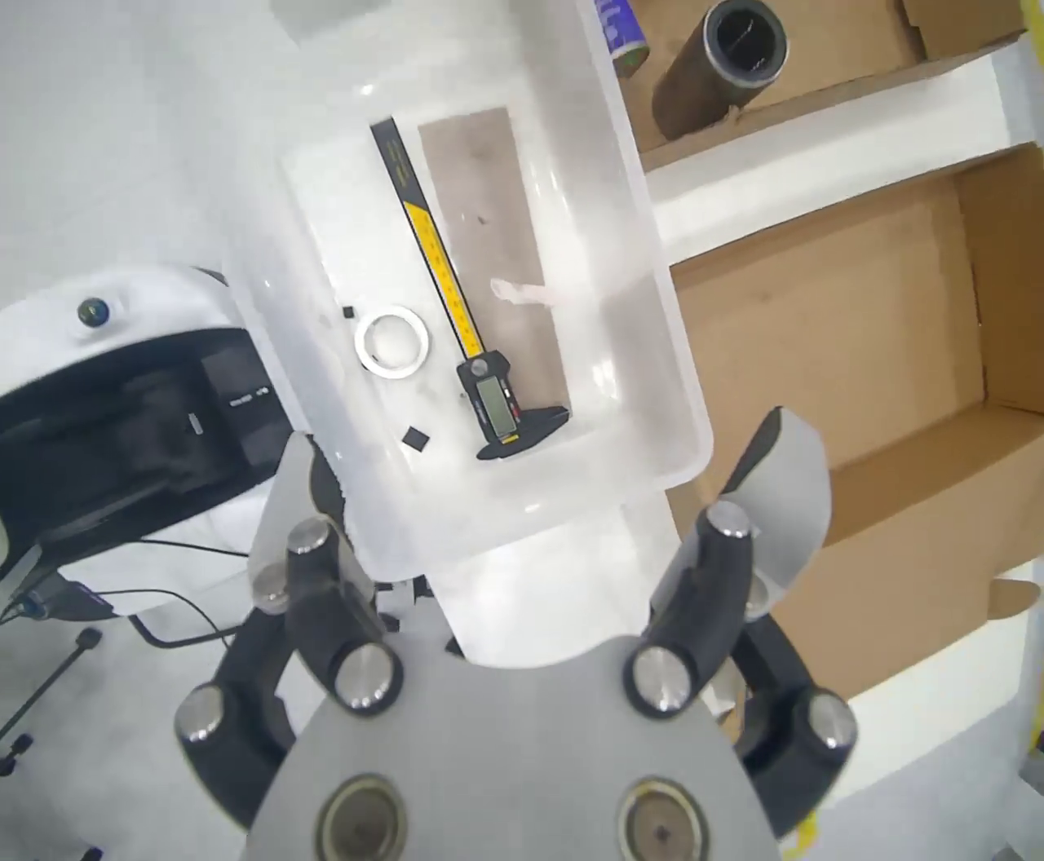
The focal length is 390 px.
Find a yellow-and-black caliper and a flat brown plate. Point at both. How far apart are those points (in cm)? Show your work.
Yellow-and-black caliper: pixel (455, 324), depth ≈ 26.6 cm
Flat brown plate: pixel (489, 230), depth ≈ 26.3 cm
Offset in the image plane ≈ 6.8 cm
Depth offset = 26.6 - 26.3 = 0.3 cm
Distance = √(offset in the image plane² + depth offset²) = √(6.8² + 0.3²) = 6.8 cm
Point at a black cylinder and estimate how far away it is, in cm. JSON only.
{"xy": [718, 66], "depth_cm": 19.2}
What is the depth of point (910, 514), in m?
0.261
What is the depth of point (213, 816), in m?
1.140
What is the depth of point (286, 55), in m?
0.201
